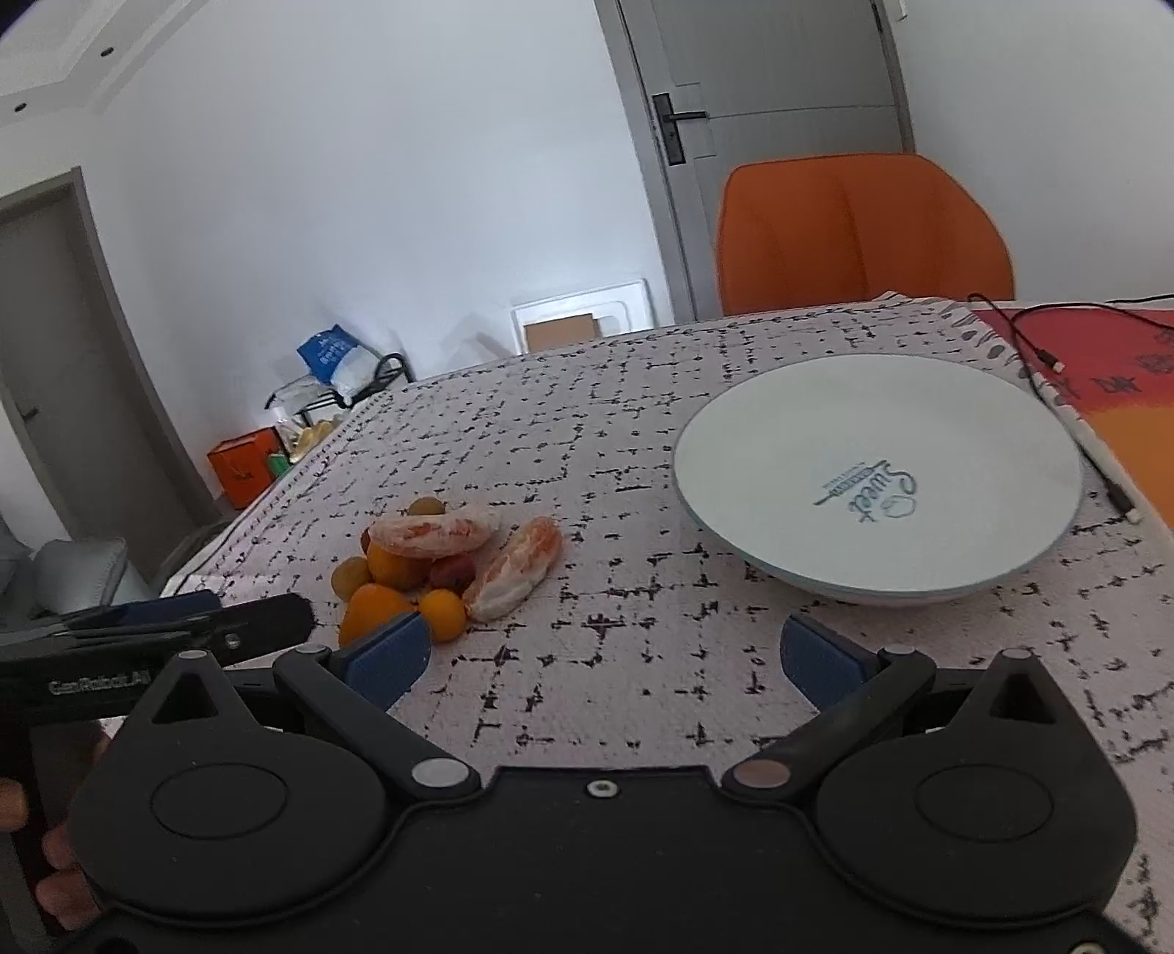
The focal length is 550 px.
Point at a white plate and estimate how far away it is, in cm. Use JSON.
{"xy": [866, 478], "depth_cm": 26.5}
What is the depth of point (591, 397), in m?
0.439
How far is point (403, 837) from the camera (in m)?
0.045
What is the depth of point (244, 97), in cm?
137.4
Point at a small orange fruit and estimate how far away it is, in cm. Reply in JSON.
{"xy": [442, 607], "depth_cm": 24.5}
